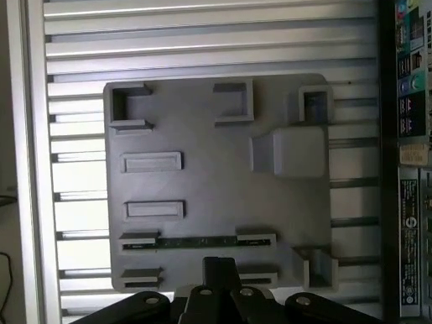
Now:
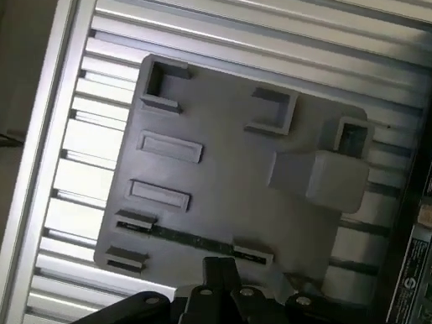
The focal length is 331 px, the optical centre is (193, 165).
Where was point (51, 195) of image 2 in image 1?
[57, 239]
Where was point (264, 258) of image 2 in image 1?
[268, 239]
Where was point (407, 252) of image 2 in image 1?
[399, 194]
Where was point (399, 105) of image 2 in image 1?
[353, 59]
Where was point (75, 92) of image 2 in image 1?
[51, 137]
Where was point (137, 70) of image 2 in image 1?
[101, 101]
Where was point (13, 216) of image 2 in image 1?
[27, 269]
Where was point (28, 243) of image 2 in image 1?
[48, 288]
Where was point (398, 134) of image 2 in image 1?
[361, 87]
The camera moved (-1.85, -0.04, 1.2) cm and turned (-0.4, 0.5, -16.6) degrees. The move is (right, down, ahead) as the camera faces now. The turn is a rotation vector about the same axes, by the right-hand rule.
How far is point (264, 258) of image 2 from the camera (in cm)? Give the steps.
Match in image 1: (268, 239)
Lens distortion: small
With the camera's turn undone = (268, 239) rotated by (0.4, -0.5, 16.6) degrees = (241, 254)
Disparity in x = 241 - 264 = -23 px
Pixels from centre = 241 - 193 = 48 px
Depth = (focal length * move right - pixels from centre * move ahead) / disparity = (331 * (-1.85) - 48 * 1.2) / (-23) = (-612.35 - 57.6) / (-23) = -669.95 / (-23) = 29.1 cm
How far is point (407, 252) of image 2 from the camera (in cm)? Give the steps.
Match in image 1: (399, 194)
Lens distortion: small
With the camera's turn undone = (399, 194) rotated by (0.4, -0.5, 16.6) degrees = (378, 248)
Disparity in x = 378 - 407 = -29 px
Pixels from centre = 378 - 193 = 185 px
Depth = (focal length * move right - pixels from centre * move ahead) / disparity = (331 * (-1.85) - 185 * 1.2) / (-29) = (-612.35 - 222) / (-29) = -834.35 / (-29) = 28.8 cm
